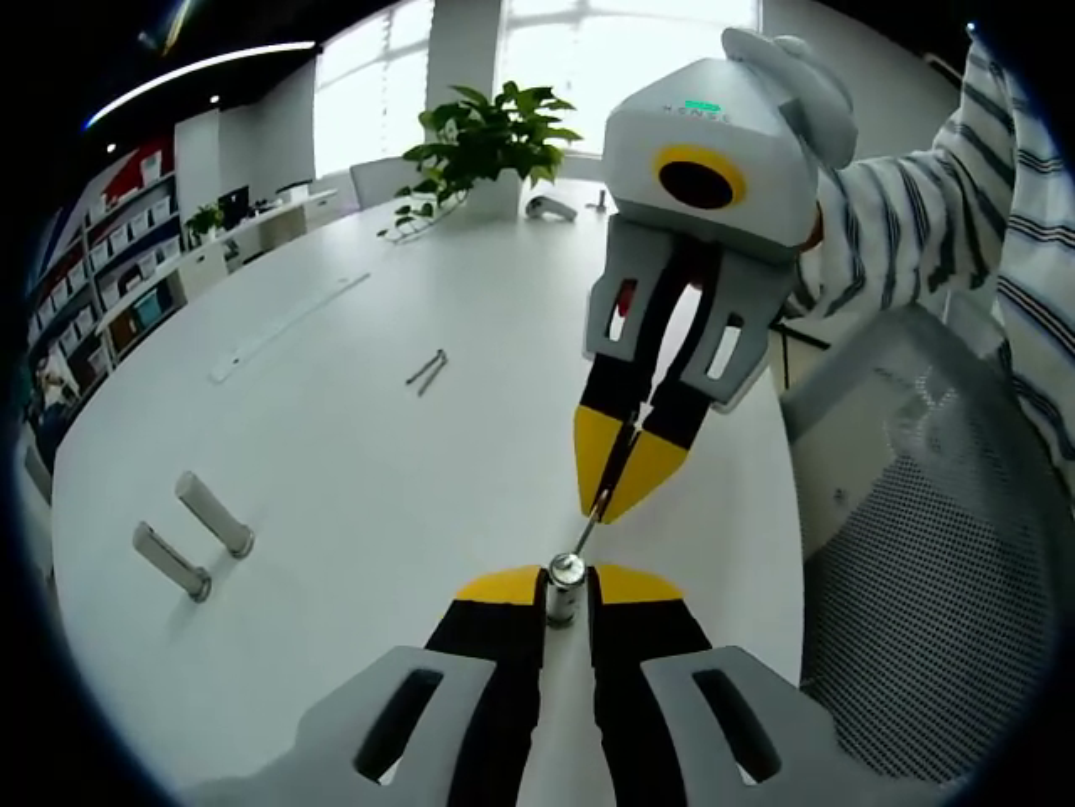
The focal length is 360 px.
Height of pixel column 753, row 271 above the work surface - 14.7 cm
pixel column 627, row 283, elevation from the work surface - 12.7 cm
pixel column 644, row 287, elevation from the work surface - 12.8 cm
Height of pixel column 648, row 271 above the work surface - 13.4 cm
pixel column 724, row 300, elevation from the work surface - 13.3 cm
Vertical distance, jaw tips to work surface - 6.0 cm
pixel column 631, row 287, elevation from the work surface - 12.5 cm
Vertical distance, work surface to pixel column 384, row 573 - 0.0 cm
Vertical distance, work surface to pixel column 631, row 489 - 6.4 cm
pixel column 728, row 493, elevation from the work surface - 0.0 cm
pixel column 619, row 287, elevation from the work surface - 12.5 cm
